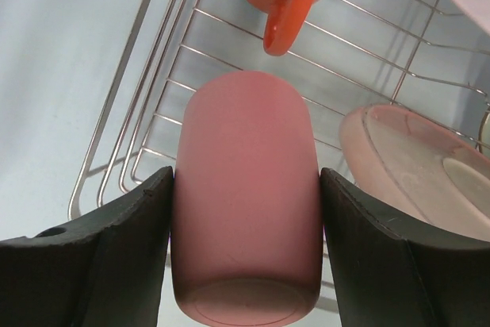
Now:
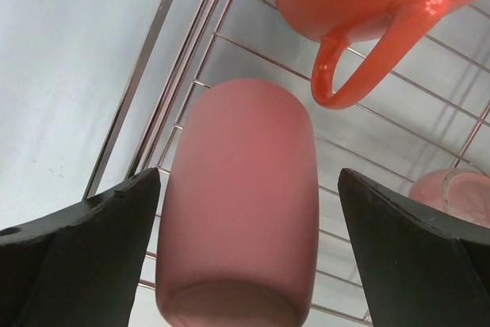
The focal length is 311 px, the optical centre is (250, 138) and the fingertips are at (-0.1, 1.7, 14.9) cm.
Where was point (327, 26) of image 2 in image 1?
out of view
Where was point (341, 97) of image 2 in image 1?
[278, 45]
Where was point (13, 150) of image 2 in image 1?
[39, 108]
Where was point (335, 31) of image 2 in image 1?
[277, 0]
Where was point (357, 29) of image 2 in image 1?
out of view
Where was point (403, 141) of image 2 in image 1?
[351, 92]
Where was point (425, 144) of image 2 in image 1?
[370, 94]
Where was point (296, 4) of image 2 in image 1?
out of view
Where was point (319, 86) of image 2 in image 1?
[270, 41]
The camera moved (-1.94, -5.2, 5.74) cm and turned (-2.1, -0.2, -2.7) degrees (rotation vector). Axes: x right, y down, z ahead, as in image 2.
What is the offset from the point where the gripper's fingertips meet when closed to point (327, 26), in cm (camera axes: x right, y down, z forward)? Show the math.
Same point in image 1: out of view, so can't triangulate
Estimated depth ≈ 15.3 cm
Right of the camera = (x − centre x) × depth ÷ focal length = (327 − 250) × 15.3 ÷ 311 = 3.8 cm
Down from the camera = (y − centre y) × depth ÷ focal length = (26 − 138) × 15.3 ÷ 311 = -5.5 cm
Offset = (right, down, depth) − fingertips = (3.8, -5.5, 15.3) − (-0.1, 1.7, 14.9) = (3.9, -7.2, 0.4) cm
Between the fingers? no
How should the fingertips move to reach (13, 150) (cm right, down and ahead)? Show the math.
Same point in image 1: (39, 108)
Lens distortion: small
Without the rotation = (39, 108) rotated by (2.1, 0.2, 2.7) degrees = (41, 87)
Disparity in y = 87 − 150 = -63 px
Pixels from centre = 87 − 138 = -51 px
Depth = (focal length × move down − pixels from centre × move ahead) ÷ disparity = (311 × (-5.2) − (-51) × 5.74) ÷ (-63) = (-1617.2 − (-292.74)) ÷ (-63) = -1324.46 ÷ (-63) = 21.0 cm
Right of the camera ≈ -16.3 cm
Down from the camera ≈ 0.8 cm
Offset = (right, down, depth) − fingertips = (-16.3, 0.8, 21.0) − (-0.1, 1.7, 14.9) = (-16.2, -0.9, 6.1) cm
Between the fingers? no
